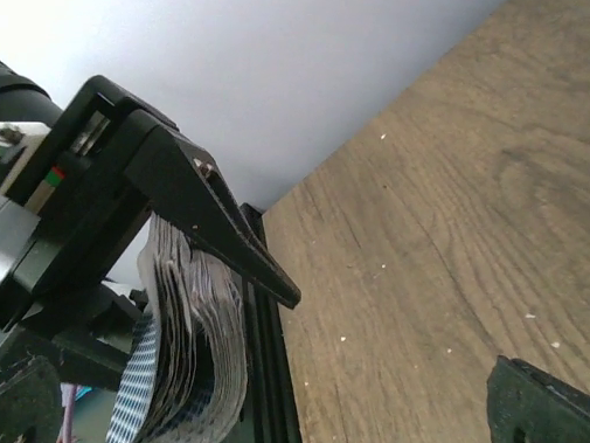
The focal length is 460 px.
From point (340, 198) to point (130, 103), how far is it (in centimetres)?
42.5

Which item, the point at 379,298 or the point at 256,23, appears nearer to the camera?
the point at 379,298

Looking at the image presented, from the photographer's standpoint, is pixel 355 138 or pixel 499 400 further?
pixel 355 138

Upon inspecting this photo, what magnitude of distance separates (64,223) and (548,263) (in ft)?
1.054

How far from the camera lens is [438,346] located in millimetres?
358

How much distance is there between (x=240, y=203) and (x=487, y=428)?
51.8 cm

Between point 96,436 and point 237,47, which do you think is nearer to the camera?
point 237,47

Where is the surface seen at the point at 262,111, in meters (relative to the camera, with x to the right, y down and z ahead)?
(-0.048, -0.159, 0.656)

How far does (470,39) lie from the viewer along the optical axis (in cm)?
55.0

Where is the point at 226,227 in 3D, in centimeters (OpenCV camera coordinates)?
(-2.4, 0.2, 15.4)

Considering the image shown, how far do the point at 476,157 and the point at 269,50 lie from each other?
0.313m

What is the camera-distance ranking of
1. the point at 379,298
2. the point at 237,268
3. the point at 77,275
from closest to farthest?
the point at 237,268, the point at 77,275, the point at 379,298

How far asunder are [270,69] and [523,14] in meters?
0.306

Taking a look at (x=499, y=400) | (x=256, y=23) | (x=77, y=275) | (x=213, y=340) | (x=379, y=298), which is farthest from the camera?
(x=256, y=23)

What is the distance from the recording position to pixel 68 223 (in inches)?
5.63

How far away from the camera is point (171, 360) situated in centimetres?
11.6

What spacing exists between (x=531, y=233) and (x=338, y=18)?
384 mm

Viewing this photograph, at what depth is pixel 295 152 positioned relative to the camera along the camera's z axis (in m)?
0.704

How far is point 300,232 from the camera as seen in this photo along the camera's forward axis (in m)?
0.576

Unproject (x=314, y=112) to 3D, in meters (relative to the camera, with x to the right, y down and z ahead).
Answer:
(0.028, -0.159, 0.670)

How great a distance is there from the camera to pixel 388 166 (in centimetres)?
52.4

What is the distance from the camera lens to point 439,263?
401mm

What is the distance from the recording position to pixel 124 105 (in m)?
0.145
